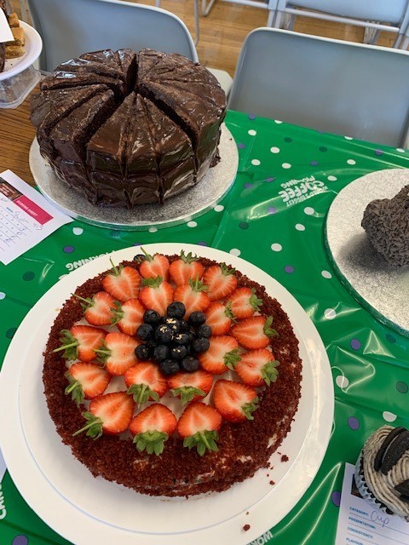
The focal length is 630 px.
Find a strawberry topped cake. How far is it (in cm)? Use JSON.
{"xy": [173, 375], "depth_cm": 53.0}
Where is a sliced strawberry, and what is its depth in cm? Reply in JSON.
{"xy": [108, 415], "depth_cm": 51.3}
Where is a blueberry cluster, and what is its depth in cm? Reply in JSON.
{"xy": [173, 339], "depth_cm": 53.3}
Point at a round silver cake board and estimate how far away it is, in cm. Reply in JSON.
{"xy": [142, 211], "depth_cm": 71.8}
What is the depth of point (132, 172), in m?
0.651
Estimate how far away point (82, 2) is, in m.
0.891
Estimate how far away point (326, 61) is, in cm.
87.4
